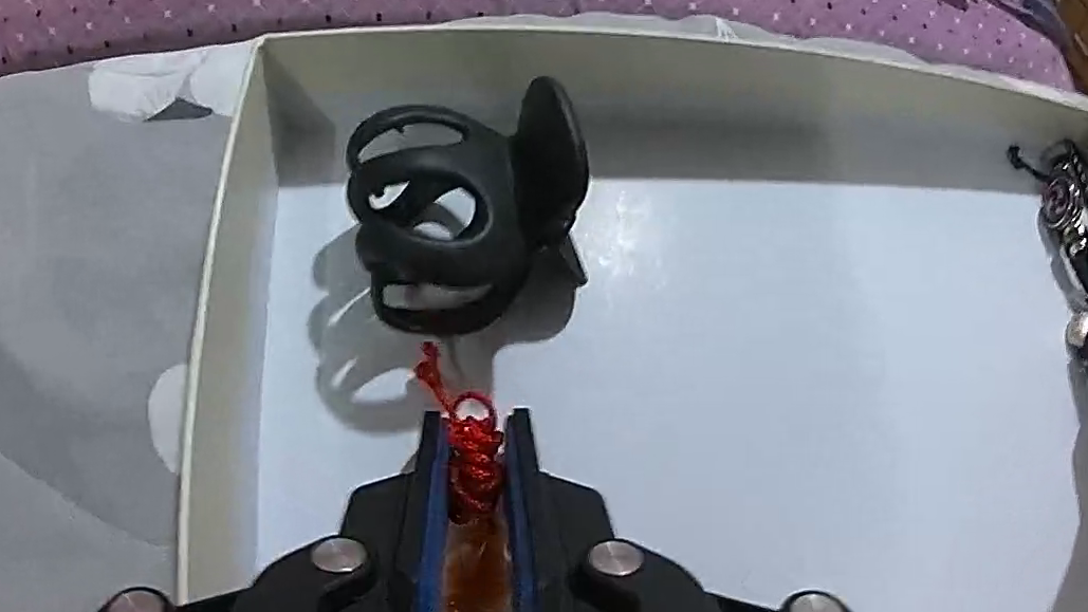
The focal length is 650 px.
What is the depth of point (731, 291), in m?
0.16
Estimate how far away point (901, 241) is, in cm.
16.7
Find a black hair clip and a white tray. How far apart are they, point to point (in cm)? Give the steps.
Black hair clip: at (524, 182), depth ≈ 12.6 cm
White tray: at (806, 373), depth ≈ 14.6 cm
Difference in the image plane ≈ 8.4 cm
Depth difference = 14.6 − 12.6 = 2.0 cm
Distance = √(difference in the image plane² + depth difference²) = √(8.4² + 2.0²) = 8.6 cm
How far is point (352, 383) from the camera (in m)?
0.14
